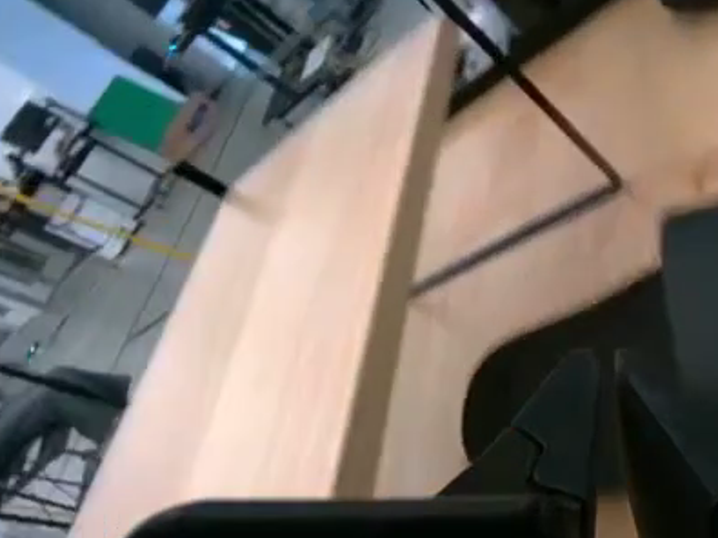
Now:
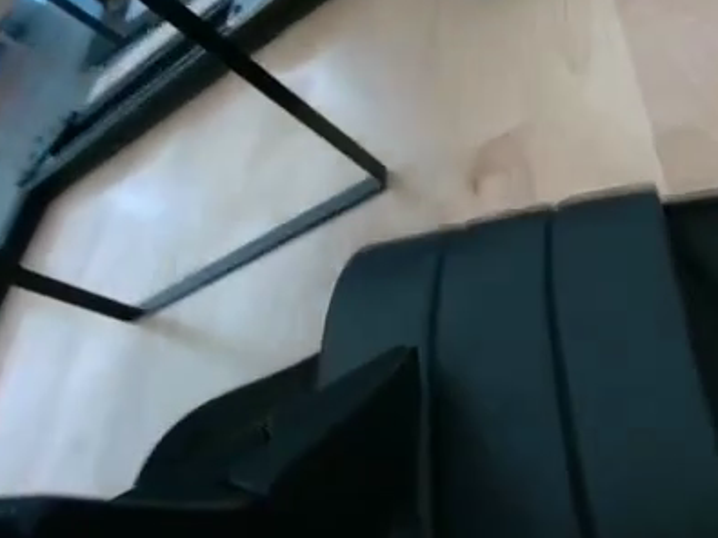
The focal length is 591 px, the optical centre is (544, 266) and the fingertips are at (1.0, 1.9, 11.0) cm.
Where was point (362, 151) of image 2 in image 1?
[603, 160]
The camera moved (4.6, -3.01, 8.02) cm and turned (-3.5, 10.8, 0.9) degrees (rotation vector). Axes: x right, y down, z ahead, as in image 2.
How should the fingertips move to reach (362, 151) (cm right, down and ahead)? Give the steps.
In image 1: (603, 160)
Lens distortion: small
Without the rotation = (603, 160) rotated by (3.5, -10.8, -0.9) degrees = (489, 122)
Parallax in x = 489 - 362 = 127 px
Pixels from centre = 489 - 544 = -55 px
Depth = (focal length * move right - pixels from centre * move ahead) / parallax = (591 * 4.6 - (-55) * 8.02) / 127 = (2718.6 - (-441.1)) / 127 = 3159.7 / 127 = 24.9 cm
Right of the camera = (x - centre x) * depth / focal length = (362 - 544) * 24.9 / 591 = -7.7 cm
Down from the camera = (y - centre y) * depth / focal length = (151 - 266) * 24.9 / 591 = -4.8 cm
Offset = (right, down, depth) - fingertips = (-7.7, -4.8, 24.9) - (1.0, 1.9, 11.0) = (-8.7, -6.7, 13.9) cm
Between the fingers? no
